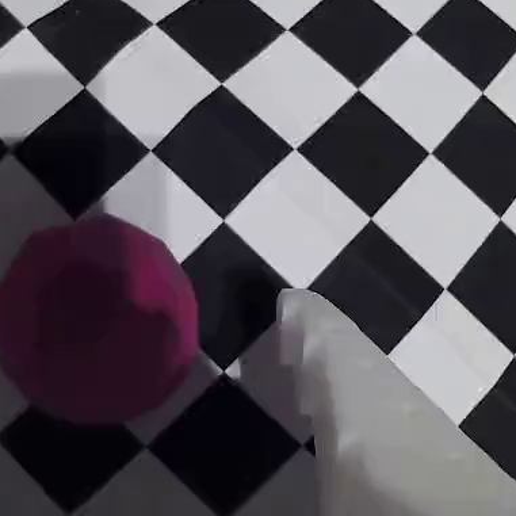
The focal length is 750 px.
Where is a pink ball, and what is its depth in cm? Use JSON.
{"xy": [95, 302], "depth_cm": 10.6}
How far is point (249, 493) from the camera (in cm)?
12.5
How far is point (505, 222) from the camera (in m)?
0.142
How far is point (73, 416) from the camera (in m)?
0.109
